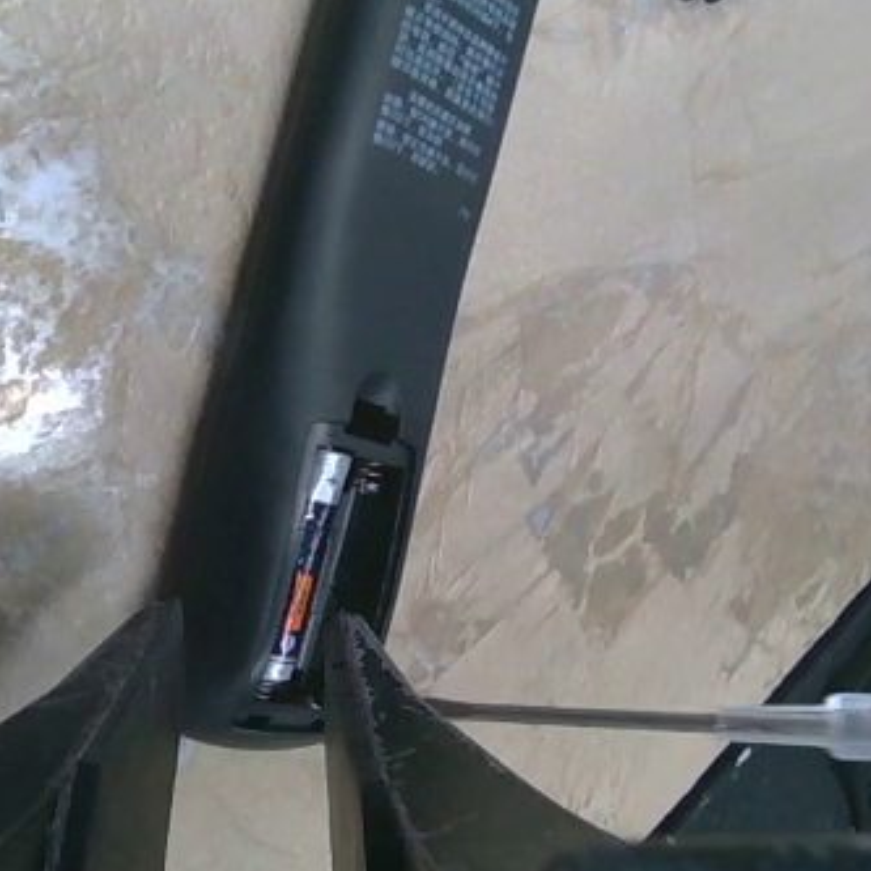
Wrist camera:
Prompt: how far the battery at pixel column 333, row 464 from gripper fingers
1) 4.5 cm
2) 2.2 cm
Response: 1

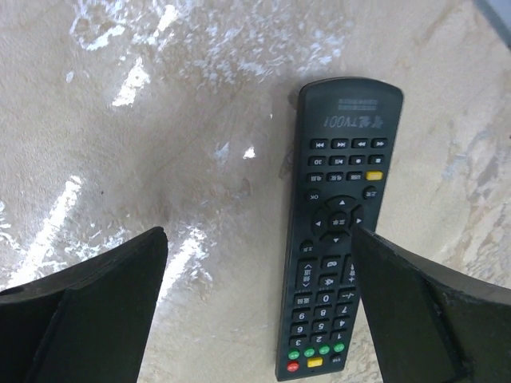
Prompt: how far the remote control from gripper fingers
1) 14.1 cm
2) 29.4 cm
3) 6.7 cm
Response: 3

